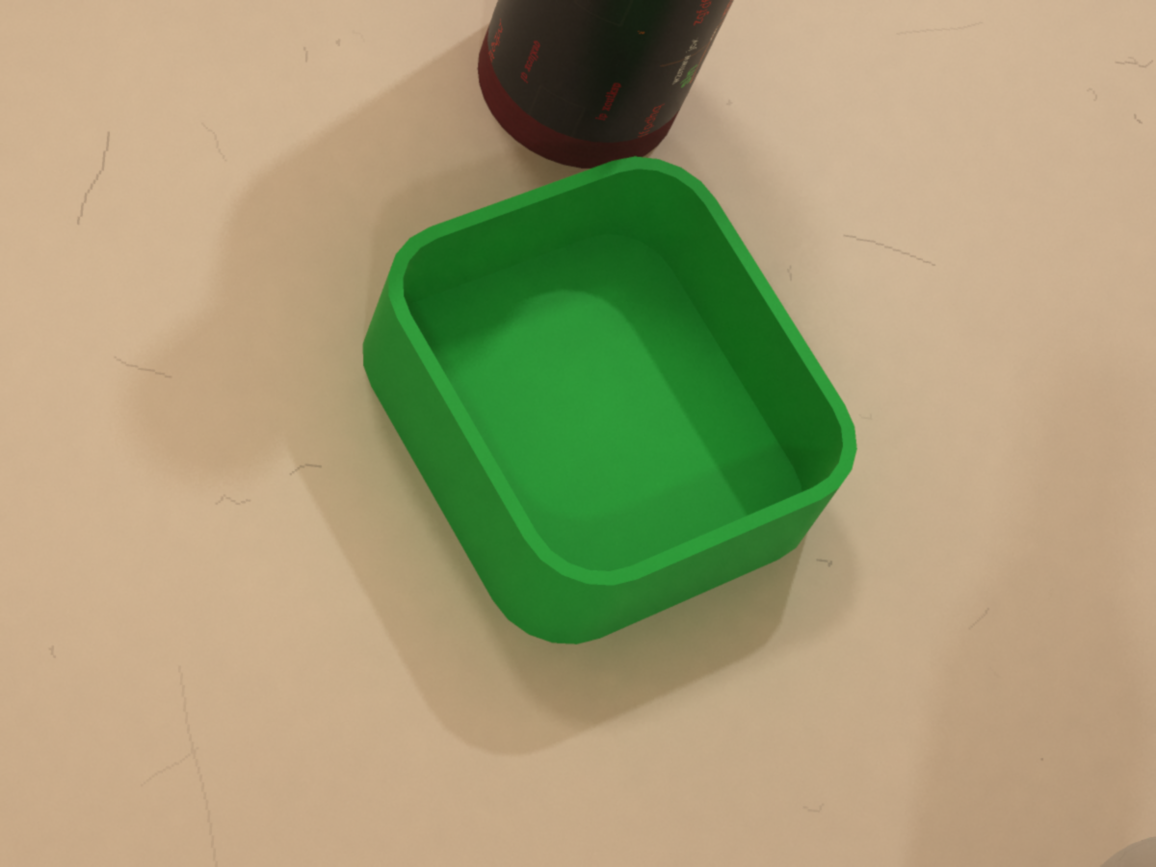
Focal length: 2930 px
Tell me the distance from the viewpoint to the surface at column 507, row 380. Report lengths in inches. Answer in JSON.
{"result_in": 33.5}

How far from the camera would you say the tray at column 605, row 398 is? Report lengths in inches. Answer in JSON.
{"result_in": 33.7}

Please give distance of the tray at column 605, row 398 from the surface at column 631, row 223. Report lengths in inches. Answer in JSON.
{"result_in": 2.3}

